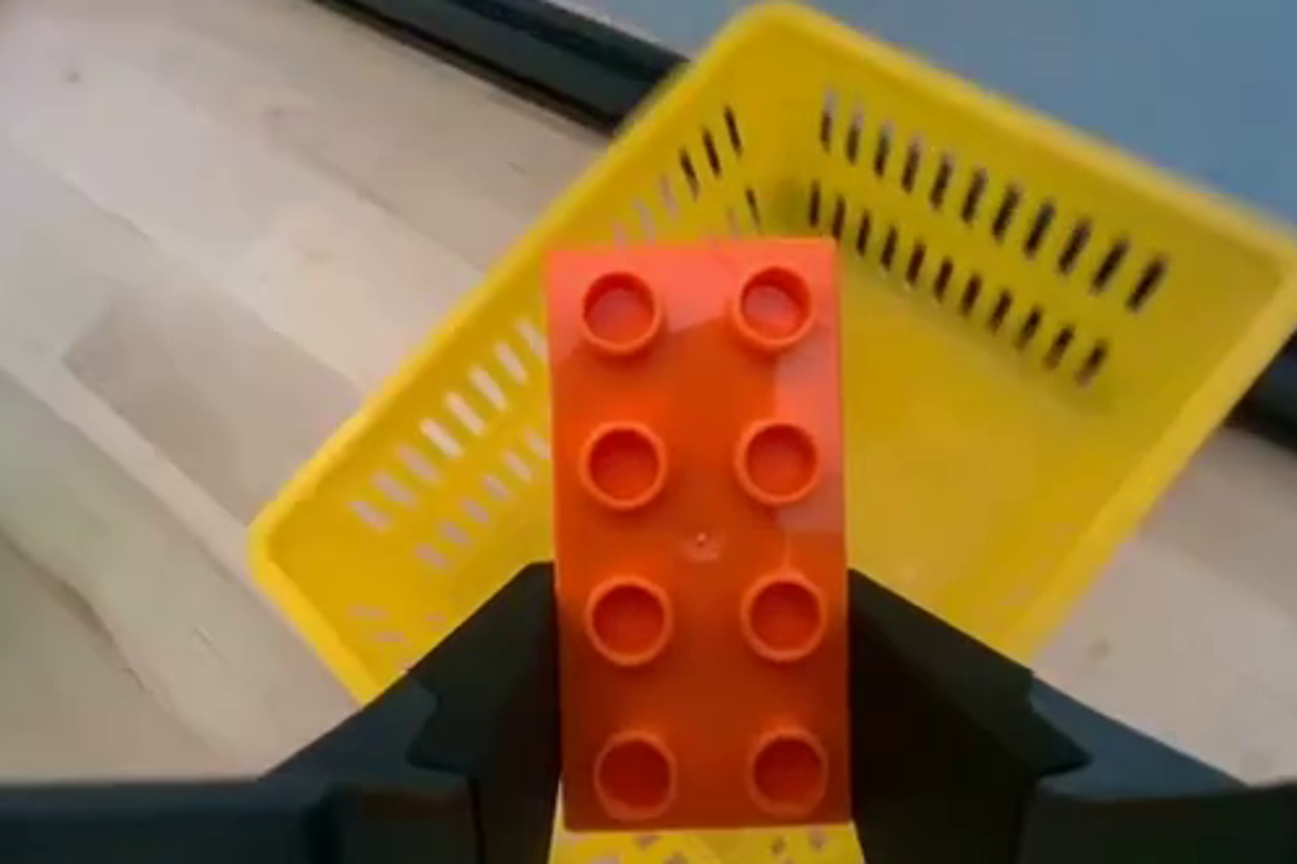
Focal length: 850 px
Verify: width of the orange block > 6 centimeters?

No

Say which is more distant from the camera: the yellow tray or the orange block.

The yellow tray

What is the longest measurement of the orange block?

6.0 centimeters

